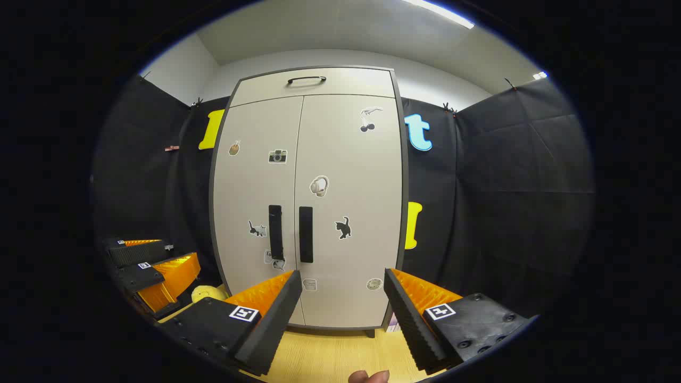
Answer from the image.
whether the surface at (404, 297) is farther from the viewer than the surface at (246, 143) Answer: No
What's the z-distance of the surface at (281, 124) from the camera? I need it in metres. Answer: 0.400 m
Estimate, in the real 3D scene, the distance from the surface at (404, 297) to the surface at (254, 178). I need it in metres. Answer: 0.434 m
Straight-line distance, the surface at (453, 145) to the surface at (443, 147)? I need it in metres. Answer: 0.095 m
